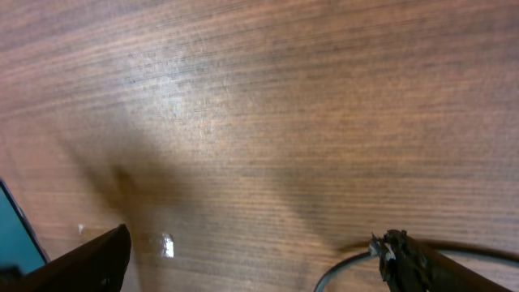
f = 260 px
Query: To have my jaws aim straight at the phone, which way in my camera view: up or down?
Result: Down.
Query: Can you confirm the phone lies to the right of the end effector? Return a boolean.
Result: False
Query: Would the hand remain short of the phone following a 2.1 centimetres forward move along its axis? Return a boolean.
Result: True
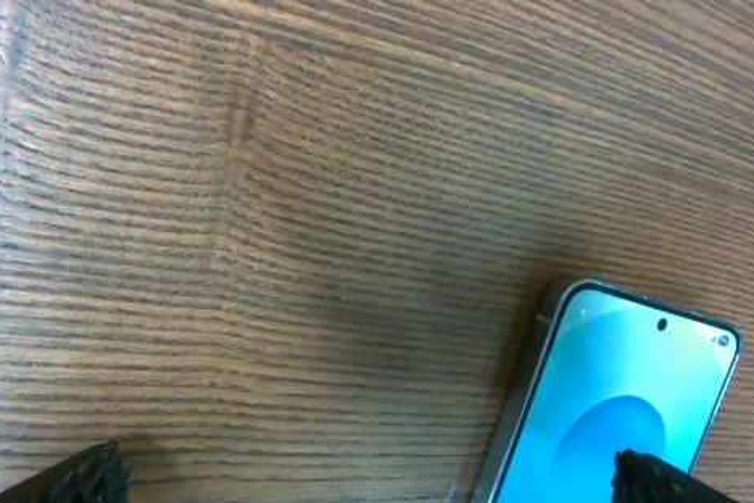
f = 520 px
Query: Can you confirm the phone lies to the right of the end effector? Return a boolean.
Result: True
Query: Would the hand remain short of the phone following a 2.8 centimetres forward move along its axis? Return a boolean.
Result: True
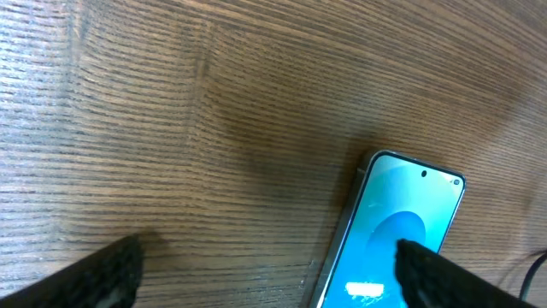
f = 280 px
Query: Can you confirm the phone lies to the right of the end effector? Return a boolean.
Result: True
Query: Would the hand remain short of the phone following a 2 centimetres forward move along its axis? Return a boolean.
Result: True
